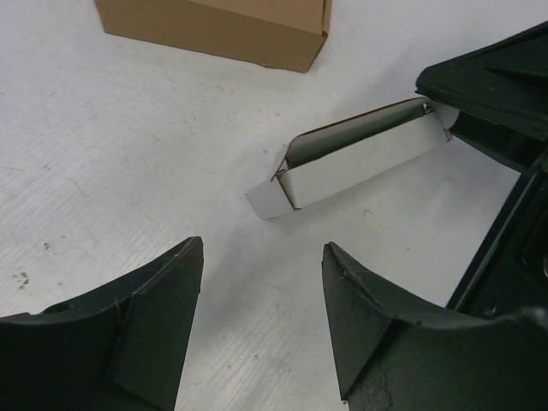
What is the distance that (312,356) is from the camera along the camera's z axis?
0.837ft

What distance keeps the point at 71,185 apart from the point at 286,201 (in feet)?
0.53

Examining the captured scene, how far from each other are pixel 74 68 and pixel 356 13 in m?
0.27

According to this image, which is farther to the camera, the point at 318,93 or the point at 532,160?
the point at 318,93

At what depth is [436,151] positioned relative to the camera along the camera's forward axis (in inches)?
12.83

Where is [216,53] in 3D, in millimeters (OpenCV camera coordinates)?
(-49, -136, 293)

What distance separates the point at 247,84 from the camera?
0.973 ft

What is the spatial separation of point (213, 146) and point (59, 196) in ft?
0.39

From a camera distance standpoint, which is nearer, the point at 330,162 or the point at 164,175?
the point at 330,162

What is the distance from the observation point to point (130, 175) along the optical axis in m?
0.26

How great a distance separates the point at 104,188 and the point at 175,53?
13.2 cm

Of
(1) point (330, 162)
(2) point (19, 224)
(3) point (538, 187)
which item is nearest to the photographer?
(1) point (330, 162)

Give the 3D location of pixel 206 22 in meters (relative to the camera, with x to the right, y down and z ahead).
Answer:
(-0.051, -0.146, 0.262)

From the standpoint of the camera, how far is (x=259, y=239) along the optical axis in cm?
26.7

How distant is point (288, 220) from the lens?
0.28 m

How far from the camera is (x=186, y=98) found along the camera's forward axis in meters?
0.28

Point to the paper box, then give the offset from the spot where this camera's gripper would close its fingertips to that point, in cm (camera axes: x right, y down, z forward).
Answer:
(364, 163), offset (6.3, -4.6, 6.4)

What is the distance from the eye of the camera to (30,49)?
0.857 ft
